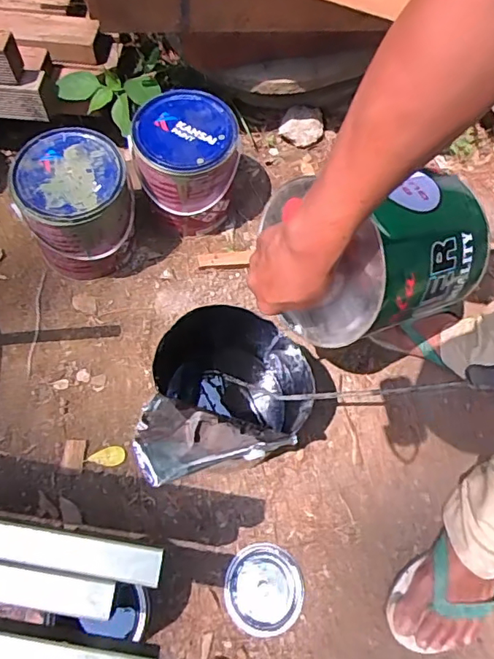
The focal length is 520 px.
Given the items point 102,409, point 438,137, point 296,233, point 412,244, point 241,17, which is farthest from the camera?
point 102,409

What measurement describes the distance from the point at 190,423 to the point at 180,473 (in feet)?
0.19

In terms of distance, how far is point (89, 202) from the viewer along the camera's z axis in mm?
704

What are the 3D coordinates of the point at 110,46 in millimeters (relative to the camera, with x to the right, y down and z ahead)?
(-243, -504, 850)

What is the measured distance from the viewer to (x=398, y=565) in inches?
30.84

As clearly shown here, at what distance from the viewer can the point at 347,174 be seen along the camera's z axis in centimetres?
37.4

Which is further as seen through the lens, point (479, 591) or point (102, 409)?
point (102, 409)

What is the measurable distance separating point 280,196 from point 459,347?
16.45 inches

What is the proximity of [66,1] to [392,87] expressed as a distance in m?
0.81

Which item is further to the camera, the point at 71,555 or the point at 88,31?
the point at 88,31

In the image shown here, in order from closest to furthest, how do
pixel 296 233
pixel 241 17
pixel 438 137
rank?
pixel 438 137, pixel 296 233, pixel 241 17

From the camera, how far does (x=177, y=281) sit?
2.916 feet

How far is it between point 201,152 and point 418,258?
14.66 inches

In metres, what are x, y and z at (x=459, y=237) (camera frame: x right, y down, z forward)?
(0.233, -0.103, 0.570)

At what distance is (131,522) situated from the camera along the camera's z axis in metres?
0.77

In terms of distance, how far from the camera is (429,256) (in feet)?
1.80

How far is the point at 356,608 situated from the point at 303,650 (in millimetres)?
88

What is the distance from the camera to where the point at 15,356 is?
833mm

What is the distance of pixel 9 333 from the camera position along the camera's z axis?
839 mm

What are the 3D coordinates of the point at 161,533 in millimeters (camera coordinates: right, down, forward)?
(-122, 282, 772)

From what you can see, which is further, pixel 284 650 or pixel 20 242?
pixel 20 242

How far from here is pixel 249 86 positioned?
85.4 cm

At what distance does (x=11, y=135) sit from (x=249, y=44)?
50.8 cm
